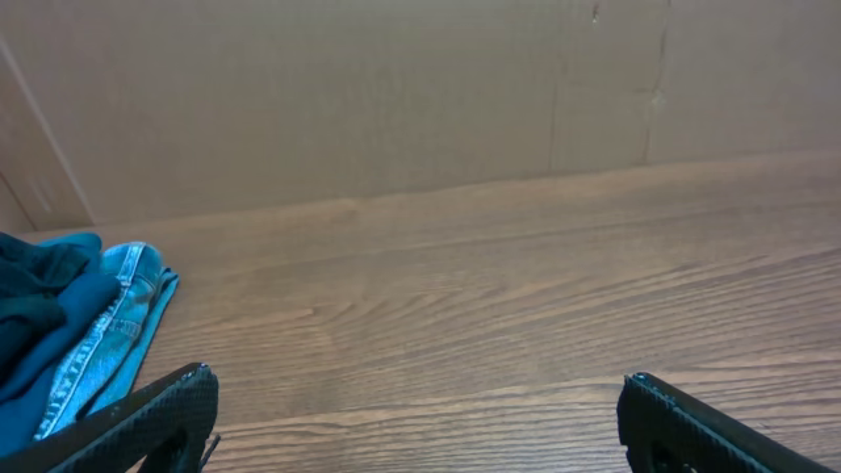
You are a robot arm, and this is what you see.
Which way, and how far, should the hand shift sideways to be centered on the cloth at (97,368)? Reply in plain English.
The side-to-side move that centers the gripper on the cloth at (97,368) is 24.0 centimeters to the left.
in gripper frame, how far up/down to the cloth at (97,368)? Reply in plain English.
The TCP, moving up or down in gripper coordinates to center on the cloth at (97,368), needs to go 15.3 centimeters down.
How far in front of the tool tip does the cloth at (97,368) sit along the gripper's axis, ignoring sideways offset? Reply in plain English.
The fingertips would come level with the cloth at (97,368) after a forward move of 16.7 centimeters.
